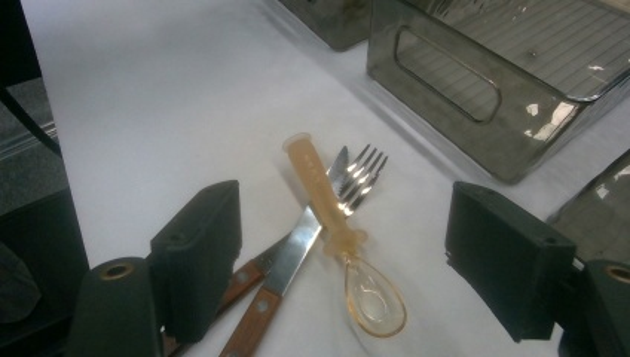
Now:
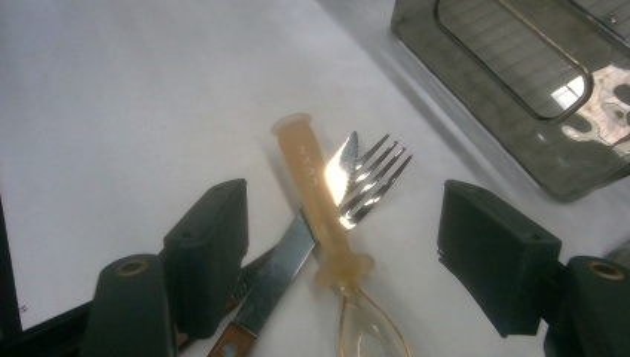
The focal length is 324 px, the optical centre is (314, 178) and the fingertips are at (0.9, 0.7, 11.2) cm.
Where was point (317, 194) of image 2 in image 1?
[321, 190]
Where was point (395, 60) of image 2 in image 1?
[372, 94]
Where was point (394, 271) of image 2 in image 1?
[384, 244]
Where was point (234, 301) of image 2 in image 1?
[262, 272]
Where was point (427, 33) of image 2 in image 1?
[394, 73]
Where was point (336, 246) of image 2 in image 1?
[338, 225]
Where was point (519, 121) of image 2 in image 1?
[469, 129]
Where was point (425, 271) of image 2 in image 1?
[409, 244]
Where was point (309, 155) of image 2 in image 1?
[312, 161]
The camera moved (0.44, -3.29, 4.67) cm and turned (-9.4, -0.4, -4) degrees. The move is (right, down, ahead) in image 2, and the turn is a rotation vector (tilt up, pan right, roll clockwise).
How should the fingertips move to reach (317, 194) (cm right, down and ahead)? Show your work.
Match in image 1: (321, 190)
Lens distortion: small
Without the rotation = (321, 190) rotated by (9.4, 0.4, 4) degrees = (324, 137)
Shift in y = 137 - 194 = -57 px
Pixels from centre = 137 - 178 = -41 px
Depth = (focal length * move down - pixels from centre * move ahead) / shift = (324 * (-3.29) - (-41) * 4.67) / (-57) = (-1065.96 - (-191.47)) / (-57) = -874.49 / (-57) = 15.3 cm
Right of the camera = (x - centre x) * depth / focal length = (317 - 314) * 15.3 / 324 = 0.1 cm
Down from the camera = (y - centre y) * depth / focal length = (194 - 178) * 15.3 / 324 = 0.8 cm
From the fingertips = (right, down, depth) - fingertips = (0.1, 0.8, 15.3) - (0.9, 0.7, 11.2) = (-0.8, 0.1, 4.1) cm
Between the fingers? no
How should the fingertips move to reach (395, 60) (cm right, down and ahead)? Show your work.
Match in image 1: (372, 94)
Lens distortion: small
Without the rotation = (372, 94) rotated by (9.4, 0.4, 4) degrees = (386, 39)
Shift in y = 39 - 60 = -21 px
Pixels from centre = 39 - 178 = -139 px
Depth = (focal length * move down - pixels from centre * move ahead) / shift = (324 * (-3.29) - (-139) * 4.67) / (-21) = (-1065.96 - (-649.13)) / (-21) = -416.83 / (-21) = 19.8 cm
Right of the camera = (x - centre x) * depth / focal length = (395 - 314) * 19.8 / 324 = 5.0 cm
Down from the camera = (y - centre y) * depth / focal length = (60 - 178) * 19.8 / 324 = -7.2 cm
From the fingertips = (right, down, depth) - fingertips = (5.0, -7.2, 19.8) - (0.9, 0.7, 11.2) = (4.1, -7.9, 8.6) cm
Between the fingers? no
